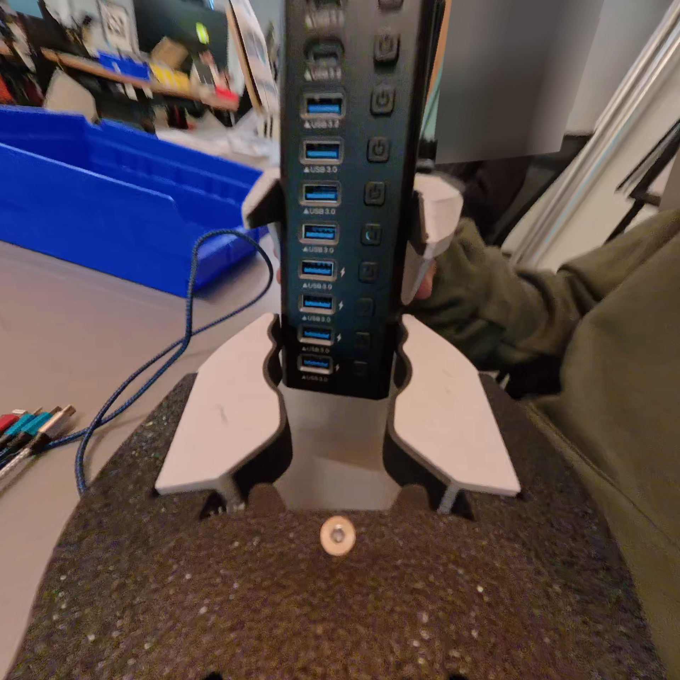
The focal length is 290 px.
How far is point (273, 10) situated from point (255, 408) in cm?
704.4

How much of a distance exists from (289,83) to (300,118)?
0.010 meters

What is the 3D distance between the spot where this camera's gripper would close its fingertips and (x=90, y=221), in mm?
270

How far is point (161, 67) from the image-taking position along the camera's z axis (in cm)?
264.0

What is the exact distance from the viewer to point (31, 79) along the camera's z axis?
11.299 ft

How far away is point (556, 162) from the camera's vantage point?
956 millimetres

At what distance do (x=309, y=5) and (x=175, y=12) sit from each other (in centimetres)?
728.3

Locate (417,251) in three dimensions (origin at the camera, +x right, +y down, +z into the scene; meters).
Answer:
(0.028, -0.032, 0.103)

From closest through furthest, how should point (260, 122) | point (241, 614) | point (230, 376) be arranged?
1. point (241, 614)
2. point (230, 376)
3. point (260, 122)

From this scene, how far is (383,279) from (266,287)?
0.825 feet

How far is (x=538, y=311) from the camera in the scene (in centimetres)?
29.4

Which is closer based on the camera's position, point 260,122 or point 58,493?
point 58,493

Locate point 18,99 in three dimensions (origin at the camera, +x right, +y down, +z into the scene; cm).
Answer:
(-396.3, -296.7, 351.8)

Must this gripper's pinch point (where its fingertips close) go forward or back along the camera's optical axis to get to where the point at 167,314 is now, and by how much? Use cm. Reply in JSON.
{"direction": "forward", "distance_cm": 13.2}

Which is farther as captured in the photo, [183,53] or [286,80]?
[183,53]

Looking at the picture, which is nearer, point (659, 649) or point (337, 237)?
point (337, 237)

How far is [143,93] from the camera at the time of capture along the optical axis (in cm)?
242.3

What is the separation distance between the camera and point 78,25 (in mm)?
3457

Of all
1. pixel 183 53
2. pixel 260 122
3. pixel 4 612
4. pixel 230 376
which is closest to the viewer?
pixel 230 376

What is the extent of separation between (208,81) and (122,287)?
200.98 inches

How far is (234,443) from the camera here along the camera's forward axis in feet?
0.225

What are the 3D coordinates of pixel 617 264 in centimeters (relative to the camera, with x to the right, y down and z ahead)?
(28.6, -7.8, 29.4)

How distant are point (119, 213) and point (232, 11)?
936 mm

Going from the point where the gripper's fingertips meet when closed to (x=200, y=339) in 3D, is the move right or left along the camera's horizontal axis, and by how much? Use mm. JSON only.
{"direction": "left", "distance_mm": 126}

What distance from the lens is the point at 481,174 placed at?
83.9 cm

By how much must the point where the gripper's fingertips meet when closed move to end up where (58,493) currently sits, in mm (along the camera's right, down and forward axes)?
(-146, 90, 5)

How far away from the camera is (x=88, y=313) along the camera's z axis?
25.1 cm
